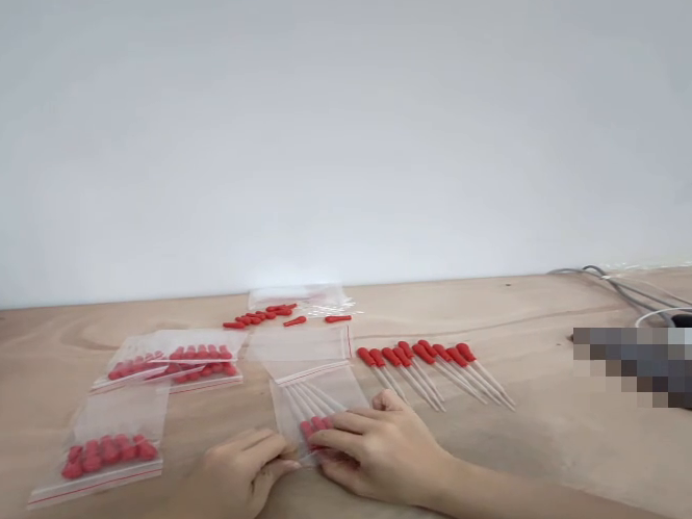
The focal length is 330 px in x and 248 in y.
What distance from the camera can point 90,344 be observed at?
43.2cm

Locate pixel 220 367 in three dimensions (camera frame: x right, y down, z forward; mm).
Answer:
(-157, 179, 375)

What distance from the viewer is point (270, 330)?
0.477m

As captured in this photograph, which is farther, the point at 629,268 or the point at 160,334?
the point at 629,268

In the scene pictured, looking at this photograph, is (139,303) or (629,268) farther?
(629,268)

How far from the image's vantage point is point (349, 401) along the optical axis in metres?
0.321

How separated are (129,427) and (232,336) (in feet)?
0.652

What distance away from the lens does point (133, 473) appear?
222 millimetres

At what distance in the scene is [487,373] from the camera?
15.18 inches

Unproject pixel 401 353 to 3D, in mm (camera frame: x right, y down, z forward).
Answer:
(73, 164, 419)

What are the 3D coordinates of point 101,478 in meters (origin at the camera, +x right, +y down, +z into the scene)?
(-0.203, 0.242, 0.216)

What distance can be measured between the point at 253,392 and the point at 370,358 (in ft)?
0.515

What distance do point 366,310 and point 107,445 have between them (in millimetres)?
412

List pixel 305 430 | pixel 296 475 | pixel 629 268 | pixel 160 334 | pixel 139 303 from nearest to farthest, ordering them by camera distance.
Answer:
1. pixel 296 475
2. pixel 305 430
3. pixel 160 334
4. pixel 139 303
5. pixel 629 268

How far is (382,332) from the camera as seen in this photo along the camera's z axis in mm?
483

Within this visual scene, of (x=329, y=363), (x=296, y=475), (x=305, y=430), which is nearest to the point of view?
(x=296, y=475)

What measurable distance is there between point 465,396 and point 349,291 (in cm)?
33.0

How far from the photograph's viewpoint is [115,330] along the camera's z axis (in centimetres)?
47.4

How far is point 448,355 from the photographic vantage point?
1.378 feet

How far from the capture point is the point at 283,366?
15.06 inches

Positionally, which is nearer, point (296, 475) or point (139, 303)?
point (296, 475)

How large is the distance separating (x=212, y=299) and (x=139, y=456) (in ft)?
1.210

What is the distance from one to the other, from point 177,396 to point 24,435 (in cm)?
15.2
